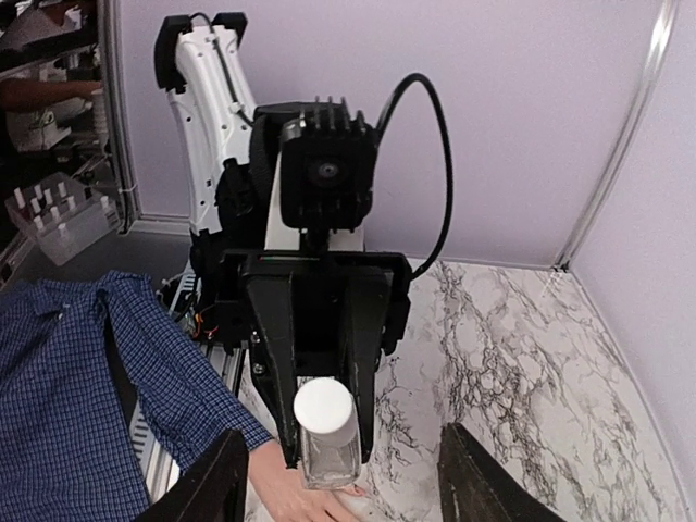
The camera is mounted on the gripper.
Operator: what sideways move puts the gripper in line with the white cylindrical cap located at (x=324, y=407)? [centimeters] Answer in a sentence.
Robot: The lateral move that lines the hand up with the white cylindrical cap located at (x=324, y=407) is 0.5cm left.
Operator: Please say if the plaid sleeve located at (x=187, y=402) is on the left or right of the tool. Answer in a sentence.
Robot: The plaid sleeve lies to the gripper's left.
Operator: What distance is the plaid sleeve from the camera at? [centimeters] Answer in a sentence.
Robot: The estimated depth of the plaid sleeve from the camera is 39.2cm.
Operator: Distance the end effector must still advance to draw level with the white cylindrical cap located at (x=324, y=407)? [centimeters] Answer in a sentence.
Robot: Depth-wise, along the approach, the white cylindrical cap located at (x=324, y=407) lies in front of the fingers by 0.5cm.
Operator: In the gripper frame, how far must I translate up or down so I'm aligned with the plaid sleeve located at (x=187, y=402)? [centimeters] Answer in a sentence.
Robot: The gripper's vertical error to the plaid sleeve located at (x=187, y=402), expressed in its own frame, is 23.7cm down.
